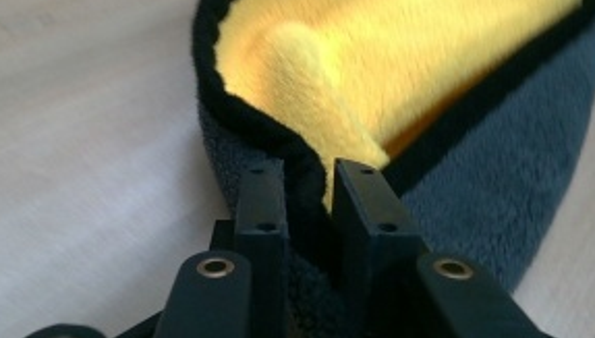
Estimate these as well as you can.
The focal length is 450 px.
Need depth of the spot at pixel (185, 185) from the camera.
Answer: Looks like 0.141 meters.
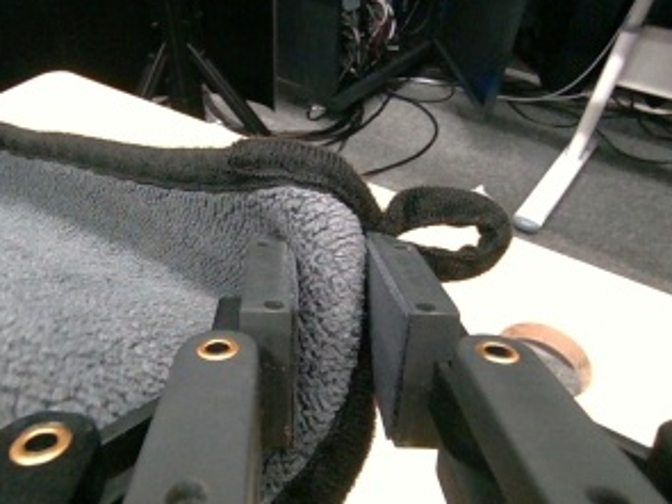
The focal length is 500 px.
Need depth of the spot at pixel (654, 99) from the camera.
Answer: Looks like 1.694 meters.
